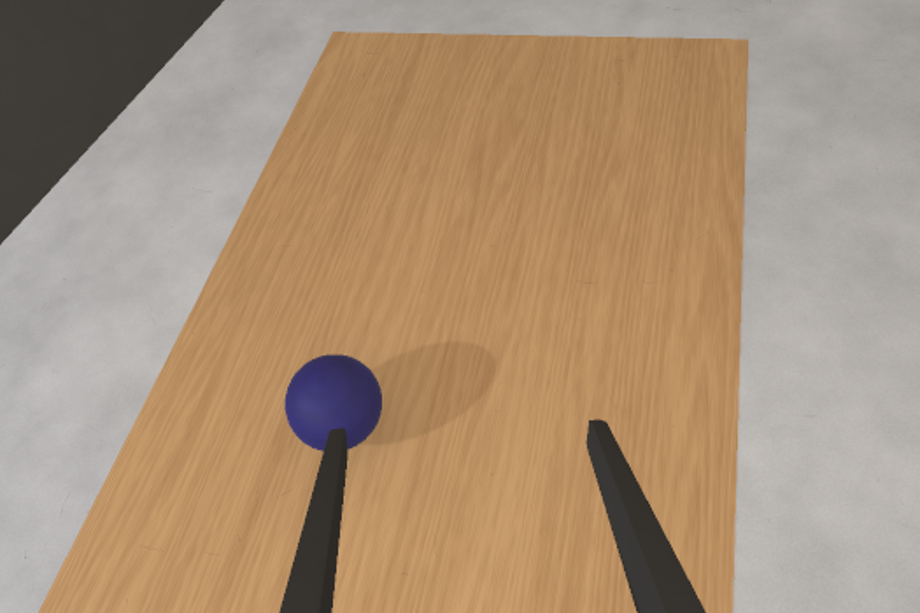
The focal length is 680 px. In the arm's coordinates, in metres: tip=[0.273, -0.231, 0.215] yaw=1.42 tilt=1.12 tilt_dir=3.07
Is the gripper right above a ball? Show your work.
Ball: pixel (333, 400)
Going straight down, the gripper lands at: (505, 547)
Error right in the image ~ -0.061 m
Error up in the image ~ 0.052 m
Image right, in the arm's axes = (cos(yaw), sin(yaw)) = (cos(1.42), sin(1.42)) = (0.150, 0.989)
Image up, in the arm's axes = (-sin(yaw), cos(yaw)) = (-0.989, 0.150)
Move = error right * image right + error up * image up = -0.061 * (0.150, 0.989) + 0.052 * (-0.989, 0.150) = (-0.061, -0.053) m
Target = tip + move = (0.273, -0.231) + (-0.061, -0.053) = (0.212, -0.284) m
Length of the move = sqrt((-0.061)**2 + (-0.053)**2) = 0.081 m
Lined up (within 0.02 m)? 0.081 >= 0.02, so no
